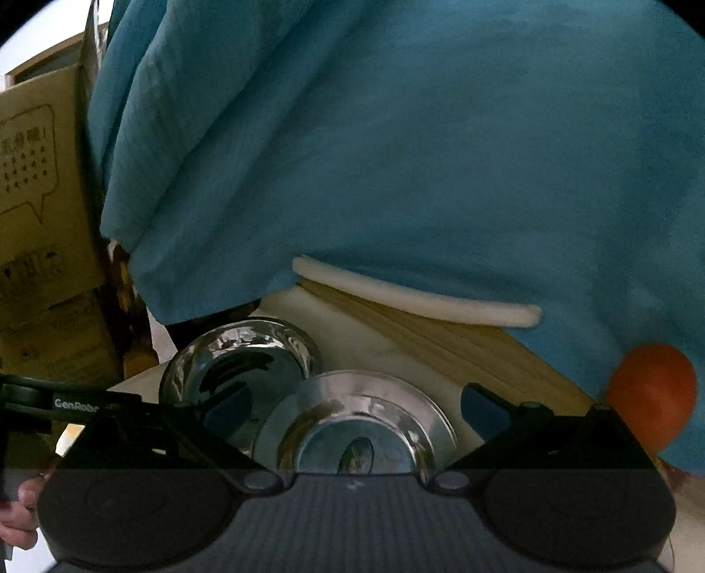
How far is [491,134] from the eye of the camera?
19.6 cm

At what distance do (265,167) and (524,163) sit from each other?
199 millimetres

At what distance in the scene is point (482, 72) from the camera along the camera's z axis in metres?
0.167

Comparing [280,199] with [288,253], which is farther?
[288,253]

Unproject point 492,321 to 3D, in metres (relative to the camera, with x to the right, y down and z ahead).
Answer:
(0.114, 0.016, 0.258)

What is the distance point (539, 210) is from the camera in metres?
0.210

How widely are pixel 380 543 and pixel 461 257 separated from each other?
0.264 metres

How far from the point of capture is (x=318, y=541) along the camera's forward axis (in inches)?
1.53

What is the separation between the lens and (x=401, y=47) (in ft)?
0.554

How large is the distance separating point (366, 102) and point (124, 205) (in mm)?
198

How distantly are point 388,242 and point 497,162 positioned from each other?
0.418 feet

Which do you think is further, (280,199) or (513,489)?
(280,199)

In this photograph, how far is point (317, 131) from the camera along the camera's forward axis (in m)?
0.232

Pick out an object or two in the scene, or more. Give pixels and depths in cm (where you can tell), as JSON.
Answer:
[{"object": "white foam strip", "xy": [414, 300], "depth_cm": 28.5}, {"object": "blue cloth", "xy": [396, 154], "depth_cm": 24.1}, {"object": "orange ball", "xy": [651, 392]}]

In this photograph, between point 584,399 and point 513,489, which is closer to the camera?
point 513,489

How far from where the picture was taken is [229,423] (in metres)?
0.102

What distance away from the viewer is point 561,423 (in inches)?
3.09

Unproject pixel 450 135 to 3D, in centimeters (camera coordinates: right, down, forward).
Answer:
(6.9, -12.5, 21.2)
